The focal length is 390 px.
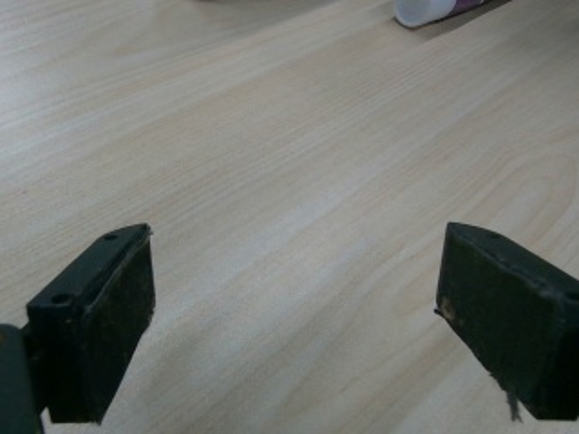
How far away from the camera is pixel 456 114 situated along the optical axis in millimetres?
202

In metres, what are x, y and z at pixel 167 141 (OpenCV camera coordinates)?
(-0.052, -0.032, 0.165)

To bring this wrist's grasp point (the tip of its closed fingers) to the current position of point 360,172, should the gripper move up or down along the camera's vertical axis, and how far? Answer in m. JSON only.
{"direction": "up", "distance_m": 0.027}

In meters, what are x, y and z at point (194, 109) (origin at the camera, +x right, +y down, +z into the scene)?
(-0.044, -0.049, 0.178)

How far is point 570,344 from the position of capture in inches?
2.58

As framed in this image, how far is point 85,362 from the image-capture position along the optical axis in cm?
6.2

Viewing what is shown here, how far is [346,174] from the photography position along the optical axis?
0.17m

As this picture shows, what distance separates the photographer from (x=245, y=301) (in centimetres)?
13.1

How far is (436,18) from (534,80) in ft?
0.21

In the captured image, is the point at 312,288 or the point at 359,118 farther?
the point at 359,118

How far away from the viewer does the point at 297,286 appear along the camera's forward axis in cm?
13.7

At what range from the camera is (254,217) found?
0.15m

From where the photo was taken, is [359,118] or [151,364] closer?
[151,364]

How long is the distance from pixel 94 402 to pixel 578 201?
20.1cm

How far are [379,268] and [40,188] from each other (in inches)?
5.13

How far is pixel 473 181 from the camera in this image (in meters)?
0.18

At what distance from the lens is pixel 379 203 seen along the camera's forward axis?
16.3 centimetres

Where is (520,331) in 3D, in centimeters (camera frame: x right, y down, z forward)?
(4.2, 2.1, 7.3)

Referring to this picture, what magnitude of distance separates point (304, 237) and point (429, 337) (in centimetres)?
5.4

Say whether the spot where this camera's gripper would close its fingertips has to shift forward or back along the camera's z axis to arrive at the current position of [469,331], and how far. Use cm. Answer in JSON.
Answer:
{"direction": "back", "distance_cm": 2.6}

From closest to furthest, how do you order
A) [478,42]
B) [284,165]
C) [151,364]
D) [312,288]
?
1. [151,364]
2. [312,288]
3. [284,165]
4. [478,42]

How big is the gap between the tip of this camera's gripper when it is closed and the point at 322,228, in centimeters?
3.9

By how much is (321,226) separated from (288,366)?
5.4 cm

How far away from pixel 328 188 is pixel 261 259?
1.71 inches

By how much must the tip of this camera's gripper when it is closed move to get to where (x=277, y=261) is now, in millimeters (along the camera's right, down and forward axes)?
(-7, 8, 27)

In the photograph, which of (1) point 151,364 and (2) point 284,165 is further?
(2) point 284,165

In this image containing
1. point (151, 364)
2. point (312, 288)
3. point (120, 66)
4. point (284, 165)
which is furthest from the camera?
point (120, 66)
